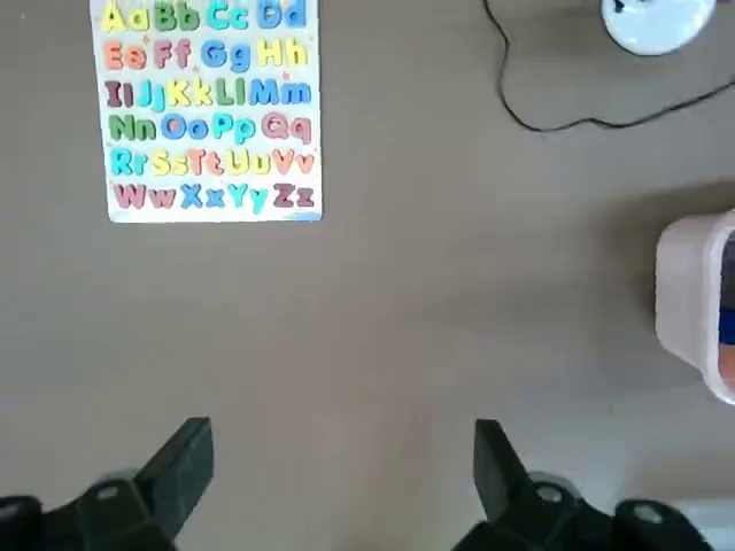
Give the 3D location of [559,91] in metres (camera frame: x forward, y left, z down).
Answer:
(0.586, -0.252, -0.253)

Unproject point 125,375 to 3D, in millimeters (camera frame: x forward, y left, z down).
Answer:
(664, 366, 141)

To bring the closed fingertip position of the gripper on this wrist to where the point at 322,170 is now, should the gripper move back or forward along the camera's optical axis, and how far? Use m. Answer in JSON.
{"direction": "forward", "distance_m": 0.452}

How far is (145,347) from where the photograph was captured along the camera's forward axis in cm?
65.6

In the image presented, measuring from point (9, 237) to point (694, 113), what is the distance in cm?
96.0

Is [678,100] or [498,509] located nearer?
[498,509]

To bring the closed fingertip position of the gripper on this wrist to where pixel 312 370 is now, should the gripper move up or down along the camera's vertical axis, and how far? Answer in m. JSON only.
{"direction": "down", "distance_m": 0.080}

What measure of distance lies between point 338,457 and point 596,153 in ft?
1.881

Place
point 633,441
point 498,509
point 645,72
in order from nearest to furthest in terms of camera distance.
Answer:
point 498,509
point 645,72
point 633,441

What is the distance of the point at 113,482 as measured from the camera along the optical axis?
0.326 feet

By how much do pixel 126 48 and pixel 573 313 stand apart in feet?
2.335

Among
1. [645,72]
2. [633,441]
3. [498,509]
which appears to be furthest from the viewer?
[633,441]

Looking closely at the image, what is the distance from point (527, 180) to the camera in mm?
606

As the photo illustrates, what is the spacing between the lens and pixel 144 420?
0.676 meters

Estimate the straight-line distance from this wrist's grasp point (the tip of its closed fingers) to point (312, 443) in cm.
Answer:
56.2

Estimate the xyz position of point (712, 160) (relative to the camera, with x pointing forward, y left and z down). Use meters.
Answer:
(0.595, -0.462, -0.164)

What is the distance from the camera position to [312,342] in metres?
0.650

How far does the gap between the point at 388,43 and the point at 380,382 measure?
0.469 meters

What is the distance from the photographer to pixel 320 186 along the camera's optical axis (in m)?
0.612

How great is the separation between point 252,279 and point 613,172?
521 mm

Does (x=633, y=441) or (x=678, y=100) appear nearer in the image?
(x=678, y=100)

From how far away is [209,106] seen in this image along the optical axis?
1.956ft

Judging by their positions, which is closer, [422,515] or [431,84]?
[431,84]

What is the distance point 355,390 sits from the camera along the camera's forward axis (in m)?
0.661

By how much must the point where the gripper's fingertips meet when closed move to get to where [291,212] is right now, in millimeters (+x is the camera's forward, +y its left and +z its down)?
(462, 100, -146)

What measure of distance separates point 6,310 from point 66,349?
0.333 ft

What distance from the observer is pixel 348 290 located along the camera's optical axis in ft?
2.086
